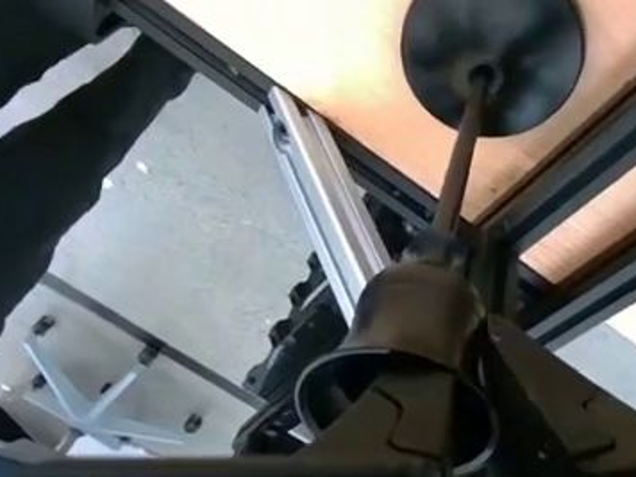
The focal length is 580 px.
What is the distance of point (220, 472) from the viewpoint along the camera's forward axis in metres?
0.035

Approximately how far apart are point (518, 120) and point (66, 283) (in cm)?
185.5

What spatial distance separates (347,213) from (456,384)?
17.8 cm

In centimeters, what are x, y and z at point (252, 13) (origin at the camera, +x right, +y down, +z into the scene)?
(-2.6, -9.5, 24.8)

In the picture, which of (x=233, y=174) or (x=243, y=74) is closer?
(x=243, y=74)

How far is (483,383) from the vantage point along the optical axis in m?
0.090

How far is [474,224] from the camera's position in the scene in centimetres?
27.5

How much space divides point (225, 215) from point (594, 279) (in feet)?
4.147

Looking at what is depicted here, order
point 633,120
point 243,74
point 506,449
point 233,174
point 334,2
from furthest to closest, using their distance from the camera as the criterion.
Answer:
point 233,174 → point 243,74 → point 334,2 → point 633,120 → point 506,449

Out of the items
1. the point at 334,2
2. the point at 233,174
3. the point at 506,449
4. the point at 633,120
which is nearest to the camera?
the point at 506,449

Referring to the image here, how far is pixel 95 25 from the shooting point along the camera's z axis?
0.269 meters

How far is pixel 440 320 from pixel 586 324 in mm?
210

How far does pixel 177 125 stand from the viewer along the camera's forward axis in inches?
52.60

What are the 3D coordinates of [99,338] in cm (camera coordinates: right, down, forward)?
(-66.3, 30.9, 189.0)

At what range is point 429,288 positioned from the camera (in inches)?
3.92

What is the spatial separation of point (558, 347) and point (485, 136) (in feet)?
0.410

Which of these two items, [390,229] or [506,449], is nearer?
[506,449]

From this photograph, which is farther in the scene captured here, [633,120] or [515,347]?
[633,120]

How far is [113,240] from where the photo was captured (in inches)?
65.91

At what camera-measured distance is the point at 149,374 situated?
6.385ft

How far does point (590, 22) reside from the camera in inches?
7.89

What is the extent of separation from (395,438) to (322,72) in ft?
0.707

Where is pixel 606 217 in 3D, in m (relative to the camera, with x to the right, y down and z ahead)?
(0.131, -0.010, 0.245)
